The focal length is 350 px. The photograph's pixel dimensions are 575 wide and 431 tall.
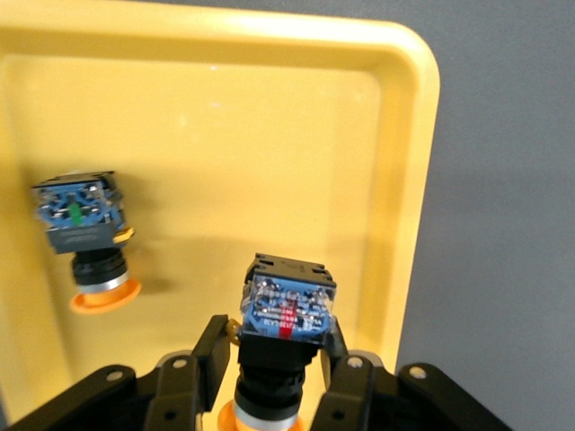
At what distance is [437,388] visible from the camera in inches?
3.99

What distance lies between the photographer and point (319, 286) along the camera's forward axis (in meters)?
0.14

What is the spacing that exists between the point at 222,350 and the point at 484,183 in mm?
225

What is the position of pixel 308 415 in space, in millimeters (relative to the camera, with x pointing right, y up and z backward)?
(17, -176, -307)

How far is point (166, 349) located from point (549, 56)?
0.34m

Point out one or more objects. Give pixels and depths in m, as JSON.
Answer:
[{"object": "switch", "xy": [289, 310], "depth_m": 0.132}, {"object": "yellow tray", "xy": [394, 135], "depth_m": 0.220}]

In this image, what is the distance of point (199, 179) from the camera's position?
8.68 inches

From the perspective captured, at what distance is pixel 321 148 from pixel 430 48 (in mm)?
94

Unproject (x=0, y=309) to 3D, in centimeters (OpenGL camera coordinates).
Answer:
(-17.0, -5.4, -20.2)

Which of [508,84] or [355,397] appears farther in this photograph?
[508,84]

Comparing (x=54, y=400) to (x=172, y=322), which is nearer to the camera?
(x=54, y=400)

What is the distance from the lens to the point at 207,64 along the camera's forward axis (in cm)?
19.9

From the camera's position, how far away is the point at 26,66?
184mm

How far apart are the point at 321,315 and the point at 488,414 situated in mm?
61

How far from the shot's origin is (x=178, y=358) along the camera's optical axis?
0.12 metres

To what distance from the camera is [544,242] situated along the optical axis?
0.29 meters

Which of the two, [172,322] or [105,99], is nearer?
[105,99]

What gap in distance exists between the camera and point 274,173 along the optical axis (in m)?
0.23
